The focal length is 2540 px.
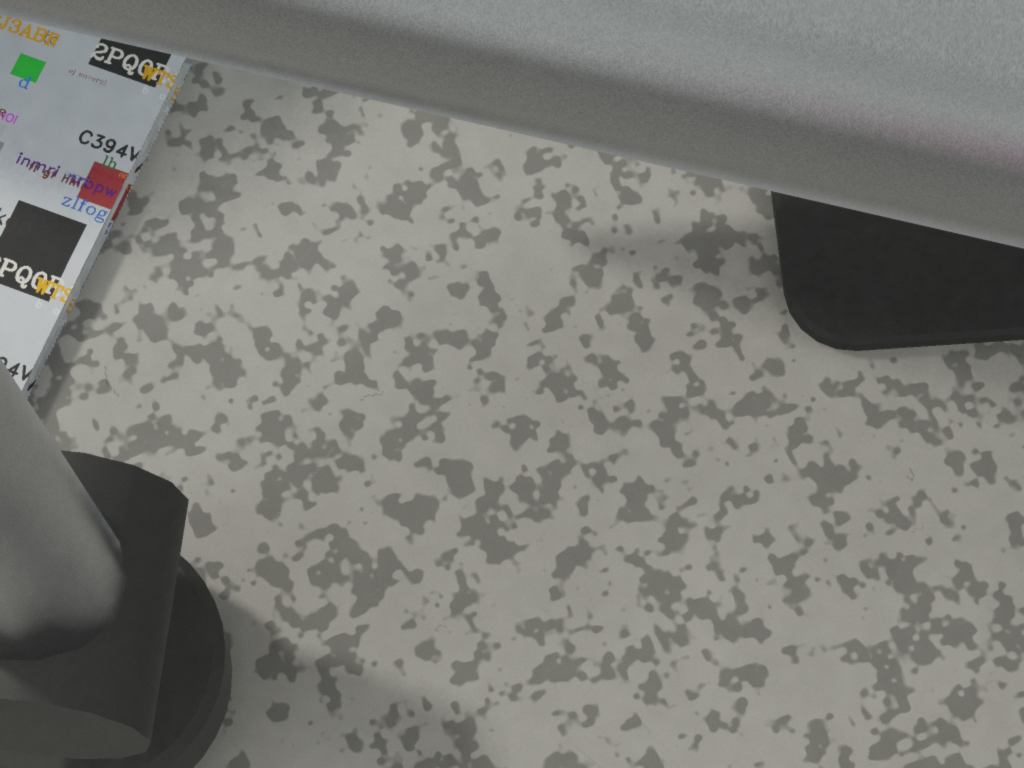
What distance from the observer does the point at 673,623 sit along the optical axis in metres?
0.938

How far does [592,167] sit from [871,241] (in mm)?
114

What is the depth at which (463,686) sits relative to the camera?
929 mm

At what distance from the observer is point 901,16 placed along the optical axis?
397 millimetres

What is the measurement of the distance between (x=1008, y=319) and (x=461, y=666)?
248mm

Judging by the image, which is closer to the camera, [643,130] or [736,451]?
[643,130]

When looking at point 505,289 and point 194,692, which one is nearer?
point 194,692

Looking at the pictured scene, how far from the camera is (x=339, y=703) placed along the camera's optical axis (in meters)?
0.926

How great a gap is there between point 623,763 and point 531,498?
0.106 metres

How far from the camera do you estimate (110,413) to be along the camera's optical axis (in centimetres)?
96.7

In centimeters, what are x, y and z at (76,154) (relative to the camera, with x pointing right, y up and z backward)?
(-17.0, 9.0, -99.4)

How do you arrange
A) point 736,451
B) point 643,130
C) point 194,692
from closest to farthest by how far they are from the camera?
point 643,130 < point 194,692 < point 736,451

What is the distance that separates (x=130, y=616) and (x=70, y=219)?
0.731 feet

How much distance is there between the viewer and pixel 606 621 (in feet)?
3.079

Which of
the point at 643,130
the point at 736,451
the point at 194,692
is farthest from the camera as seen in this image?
the point at 736,451

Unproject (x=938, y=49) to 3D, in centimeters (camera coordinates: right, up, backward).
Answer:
(6.7, 5.2, -39.9)

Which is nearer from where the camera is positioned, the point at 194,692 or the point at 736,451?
the point at 194,692

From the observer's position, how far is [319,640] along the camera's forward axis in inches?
36.79

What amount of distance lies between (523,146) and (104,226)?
0.550 ft

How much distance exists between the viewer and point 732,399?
97.1 centimetres

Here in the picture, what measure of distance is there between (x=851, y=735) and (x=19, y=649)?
0.312 m

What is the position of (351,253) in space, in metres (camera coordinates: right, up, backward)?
(-0.063, 0.051, -0.992)

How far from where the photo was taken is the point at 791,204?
0.991 m
